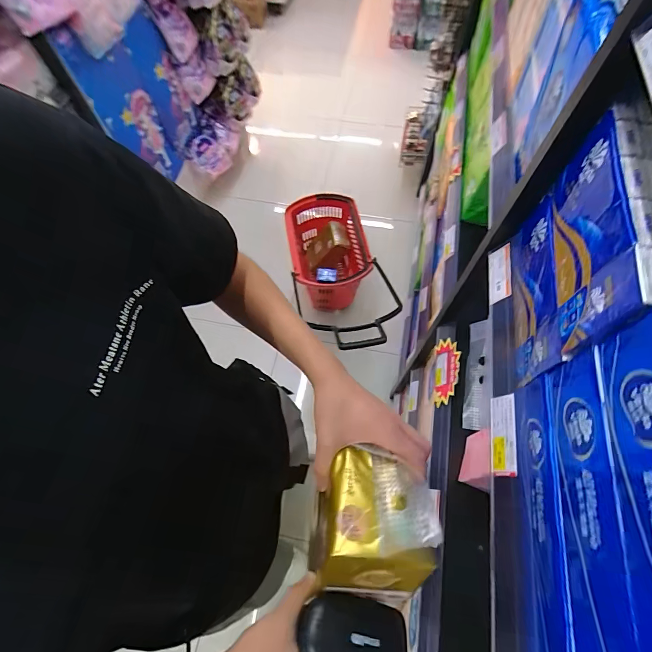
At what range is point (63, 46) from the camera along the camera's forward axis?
101.4 centimetres

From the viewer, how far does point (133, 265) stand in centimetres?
47.2

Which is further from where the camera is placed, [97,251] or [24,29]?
[24,29]

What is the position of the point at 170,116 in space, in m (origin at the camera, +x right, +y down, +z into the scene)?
(-0.631, -0.853, 1.397)

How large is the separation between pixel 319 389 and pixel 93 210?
36.4 cm

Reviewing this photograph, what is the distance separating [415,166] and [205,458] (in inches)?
73.74

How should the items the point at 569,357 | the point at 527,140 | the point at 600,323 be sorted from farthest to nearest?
1. the point at 527,140
2. the point at 569,357
3. the point at 600,323

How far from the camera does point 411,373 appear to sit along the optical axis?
3.677 feet

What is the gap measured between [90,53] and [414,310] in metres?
1.364

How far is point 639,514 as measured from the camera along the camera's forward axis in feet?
0.743

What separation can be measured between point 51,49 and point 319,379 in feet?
4.443

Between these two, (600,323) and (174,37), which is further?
(174,37)

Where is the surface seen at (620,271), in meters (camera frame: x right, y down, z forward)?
(0.236, -0.044, 0.276)

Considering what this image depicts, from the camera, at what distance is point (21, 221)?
425mm

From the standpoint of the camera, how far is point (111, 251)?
1.517 feet

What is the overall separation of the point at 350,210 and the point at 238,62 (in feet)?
2.900

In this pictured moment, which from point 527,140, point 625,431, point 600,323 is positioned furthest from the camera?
point 527,140

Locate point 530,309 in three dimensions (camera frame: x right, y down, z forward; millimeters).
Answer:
(252, -21, 424)

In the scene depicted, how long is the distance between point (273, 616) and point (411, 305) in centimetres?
122.2

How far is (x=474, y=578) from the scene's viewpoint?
0.576 m

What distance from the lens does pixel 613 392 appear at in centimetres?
27.0

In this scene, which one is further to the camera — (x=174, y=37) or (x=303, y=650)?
(x=174, y=37)

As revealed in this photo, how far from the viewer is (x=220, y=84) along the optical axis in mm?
1612
